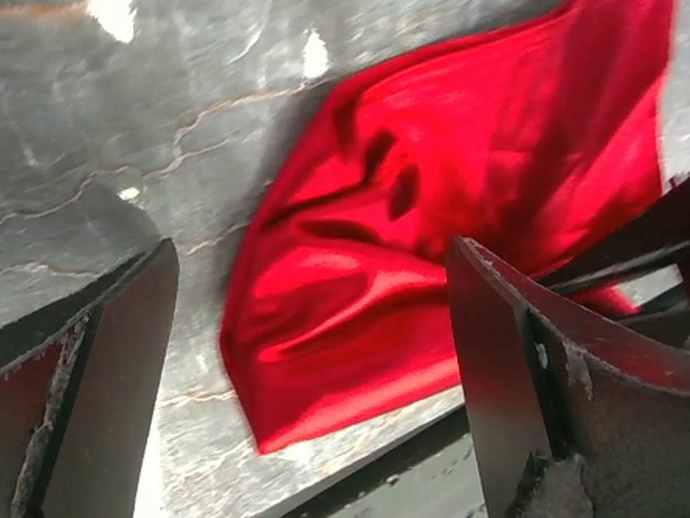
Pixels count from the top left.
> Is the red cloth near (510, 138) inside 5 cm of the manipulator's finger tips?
Nope.
